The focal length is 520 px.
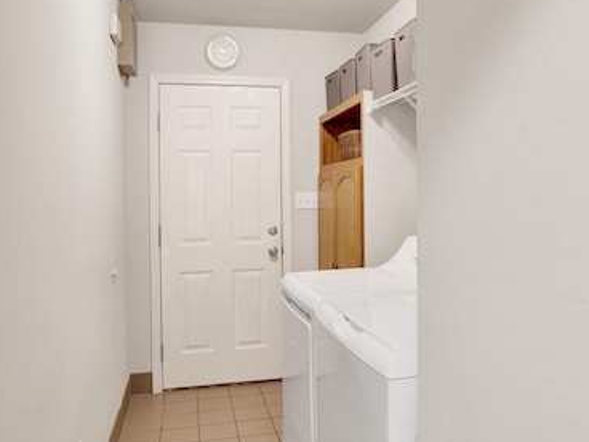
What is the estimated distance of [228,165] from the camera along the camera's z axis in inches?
140

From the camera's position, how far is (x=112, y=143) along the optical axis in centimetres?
285

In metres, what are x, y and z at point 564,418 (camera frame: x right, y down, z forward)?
(0.37, 0.27, 0.70)

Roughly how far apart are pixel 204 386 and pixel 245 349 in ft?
1.17

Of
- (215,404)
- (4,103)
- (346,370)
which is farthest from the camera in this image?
(215,404)

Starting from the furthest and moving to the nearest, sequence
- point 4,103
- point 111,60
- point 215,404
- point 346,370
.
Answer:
point 215,404, point 111,60, point 346,370, point 4,103

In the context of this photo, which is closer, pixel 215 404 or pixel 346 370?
pixel 346 370

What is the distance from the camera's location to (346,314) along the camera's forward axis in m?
1.63

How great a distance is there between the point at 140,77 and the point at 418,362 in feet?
9.49

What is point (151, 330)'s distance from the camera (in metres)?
3.51

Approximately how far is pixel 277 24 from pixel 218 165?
40.9 inches

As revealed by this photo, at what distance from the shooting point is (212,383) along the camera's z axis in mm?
3581

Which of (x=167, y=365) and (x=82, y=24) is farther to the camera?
(x=167, y=365)

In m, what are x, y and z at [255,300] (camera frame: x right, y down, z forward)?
(-0.26, 0.53, 3.61)

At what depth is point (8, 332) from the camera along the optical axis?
1220mm

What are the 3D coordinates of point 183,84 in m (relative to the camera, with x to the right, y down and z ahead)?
(-0.73, -0.91, 3.45)

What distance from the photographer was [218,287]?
3573mm

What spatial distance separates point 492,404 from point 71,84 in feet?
5.54

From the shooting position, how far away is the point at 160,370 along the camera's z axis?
351 cm

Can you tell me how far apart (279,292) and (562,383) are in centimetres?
297

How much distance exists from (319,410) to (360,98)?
1.69m

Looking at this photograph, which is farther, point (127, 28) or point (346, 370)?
point (127, 28)

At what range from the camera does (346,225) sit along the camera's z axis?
115 inches
